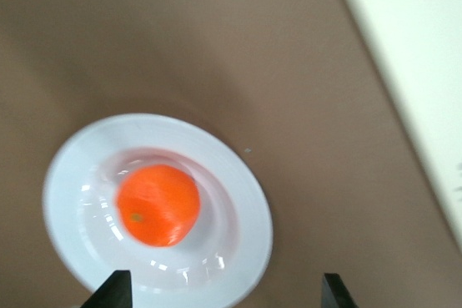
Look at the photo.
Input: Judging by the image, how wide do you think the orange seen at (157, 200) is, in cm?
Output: 6.5 centimetres
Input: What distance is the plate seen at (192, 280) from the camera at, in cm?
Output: 33.0 centimetres
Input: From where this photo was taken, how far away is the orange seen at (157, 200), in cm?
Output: 25.9 centimetres
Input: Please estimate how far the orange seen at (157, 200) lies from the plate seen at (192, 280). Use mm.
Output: 114 millimetres
